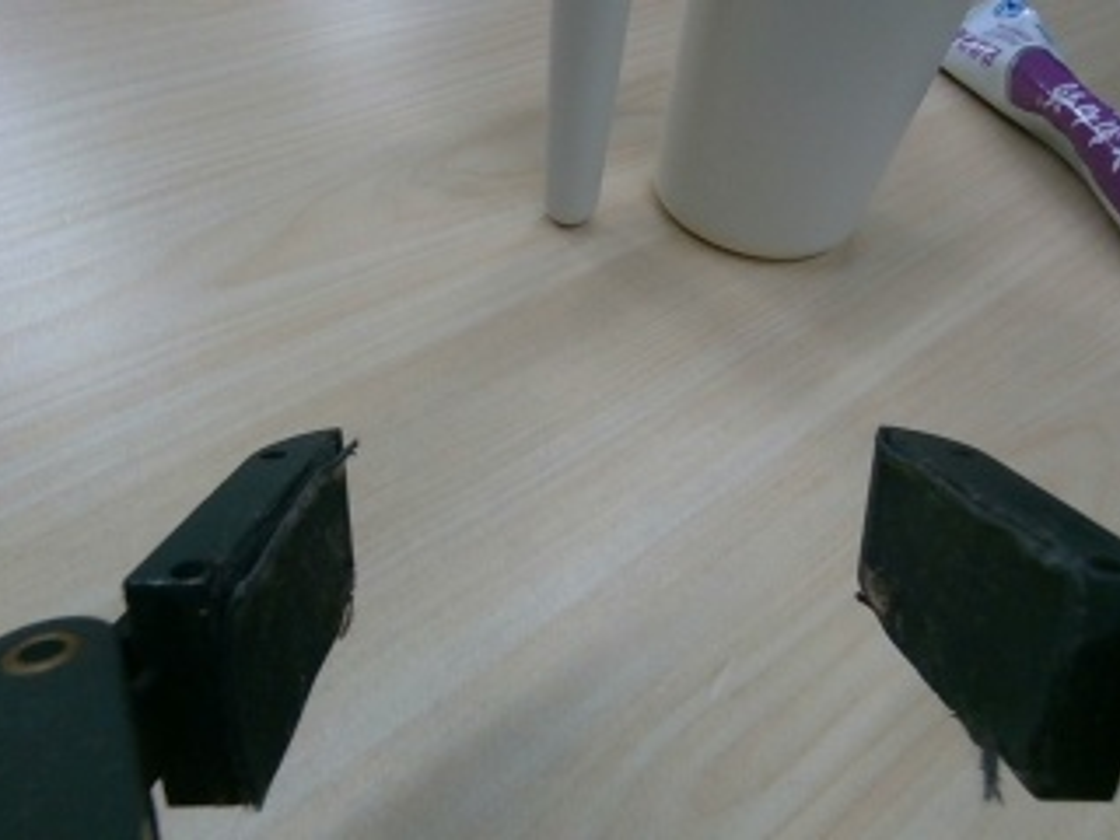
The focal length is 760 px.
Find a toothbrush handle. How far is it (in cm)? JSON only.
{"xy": [572, 43], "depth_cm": 19.2}
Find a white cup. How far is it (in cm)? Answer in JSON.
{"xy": [803, 78], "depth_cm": 19.5}
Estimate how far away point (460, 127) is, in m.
0.276
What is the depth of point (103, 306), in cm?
19.9
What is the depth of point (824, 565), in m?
0.170
